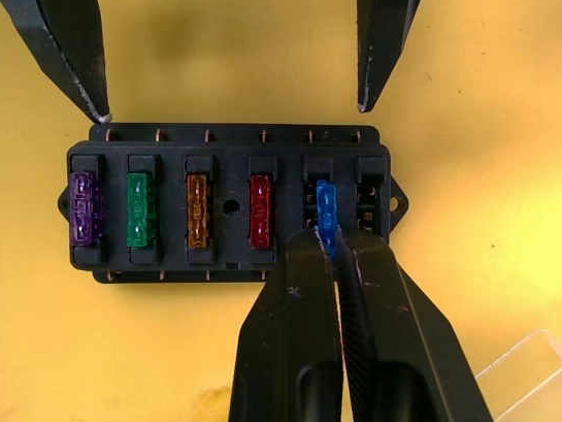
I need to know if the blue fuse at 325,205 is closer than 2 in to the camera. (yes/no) No.
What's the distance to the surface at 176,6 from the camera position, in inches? 5.3 in.
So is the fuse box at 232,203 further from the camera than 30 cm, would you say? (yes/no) No.
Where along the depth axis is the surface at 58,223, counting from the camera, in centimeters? 13.7 cm.
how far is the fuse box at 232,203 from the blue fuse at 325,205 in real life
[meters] 0.029 m.
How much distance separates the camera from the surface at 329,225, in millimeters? 108 mm.
